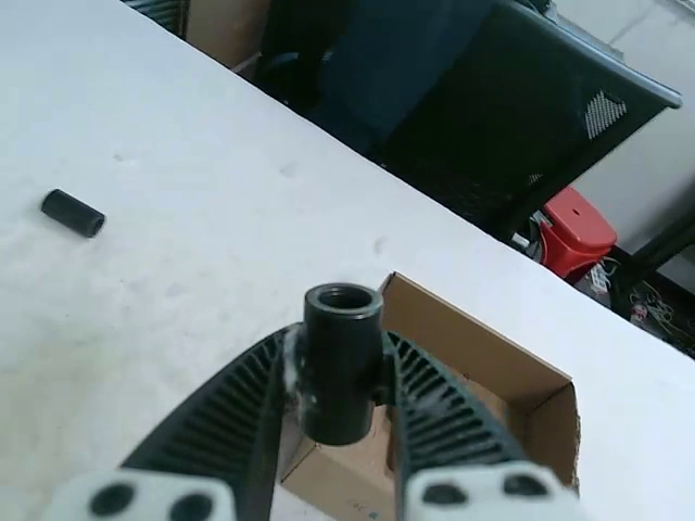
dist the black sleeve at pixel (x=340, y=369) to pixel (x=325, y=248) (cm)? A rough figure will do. 30 centimetres.
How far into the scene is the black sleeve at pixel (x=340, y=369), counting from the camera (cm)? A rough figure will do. 12 centimetres.
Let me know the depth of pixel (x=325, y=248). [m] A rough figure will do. 0.42 metres.
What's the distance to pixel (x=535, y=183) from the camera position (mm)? 747 millimetres.
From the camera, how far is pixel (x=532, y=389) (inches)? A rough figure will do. 15 inches.
